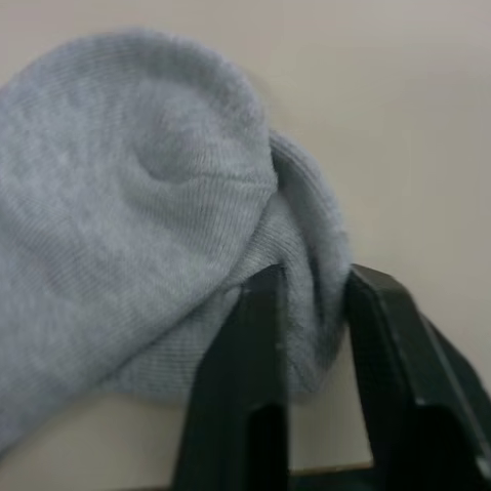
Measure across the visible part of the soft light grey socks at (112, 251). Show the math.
Actual size ≈ 8.7 cm
Edges: (56, 49), (154, 399)
Apparent size = √((154 − 56)² + (399 − 49)²) = 363 px
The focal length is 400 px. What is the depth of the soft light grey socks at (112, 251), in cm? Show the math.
Distance = focal length × actual size / apparent size = 400 × 8.7 / 363 = 9.6 cm
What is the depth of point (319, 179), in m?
0.094
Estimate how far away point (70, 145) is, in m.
0.099
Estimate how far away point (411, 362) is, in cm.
6.2
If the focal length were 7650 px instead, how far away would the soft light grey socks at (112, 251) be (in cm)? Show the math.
Distance = focal length × actual size / apparent size = 7650 × 8.7 / 363 = 183.3 cm
